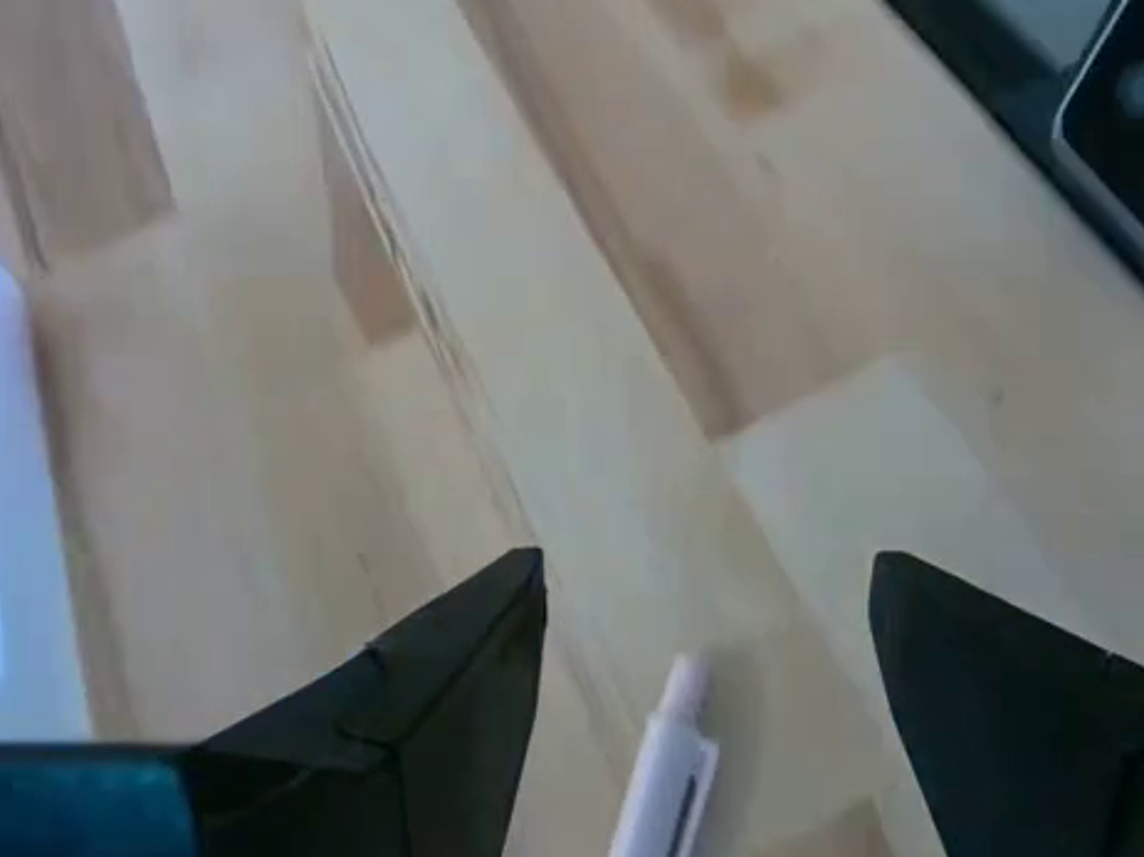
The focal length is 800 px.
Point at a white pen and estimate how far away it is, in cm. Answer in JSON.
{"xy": [675, 764], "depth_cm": 12.9}
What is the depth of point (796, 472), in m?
0.14
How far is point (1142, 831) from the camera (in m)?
0.06
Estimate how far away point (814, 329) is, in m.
0.15
